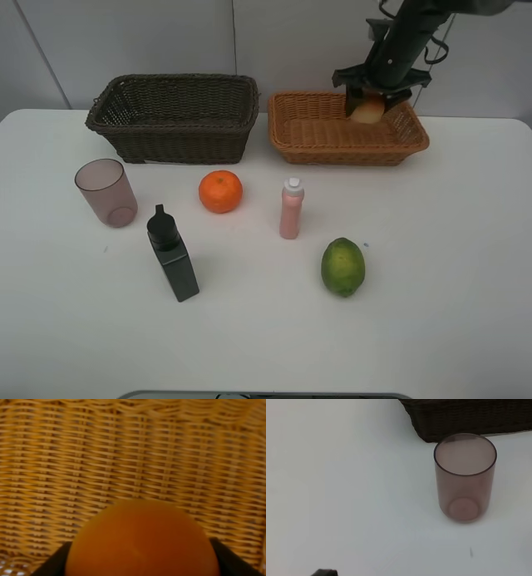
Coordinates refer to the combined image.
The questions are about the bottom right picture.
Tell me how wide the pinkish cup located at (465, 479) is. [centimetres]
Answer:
6.4 centimetres
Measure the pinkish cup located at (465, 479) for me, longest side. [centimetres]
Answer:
11.2 centimetres
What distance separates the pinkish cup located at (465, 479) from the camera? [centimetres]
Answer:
37.8 centimetres
